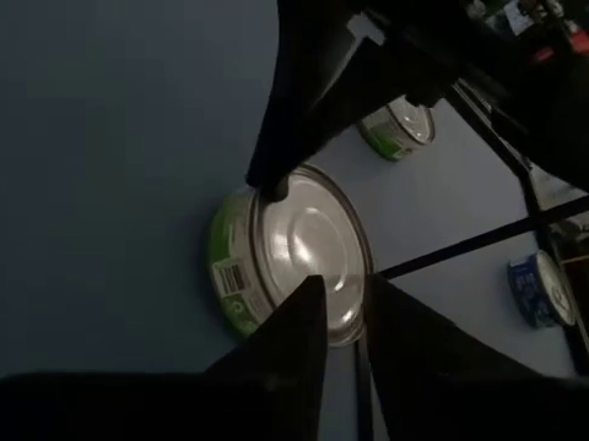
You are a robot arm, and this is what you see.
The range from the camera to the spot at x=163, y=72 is 20.8 cm.
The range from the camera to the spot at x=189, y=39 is 23.1 cm.
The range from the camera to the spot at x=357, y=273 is 21.2 cm.
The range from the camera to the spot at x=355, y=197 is 28.4 cm.
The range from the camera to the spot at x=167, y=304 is 16.1 cm.
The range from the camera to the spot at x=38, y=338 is 12.8 cm.
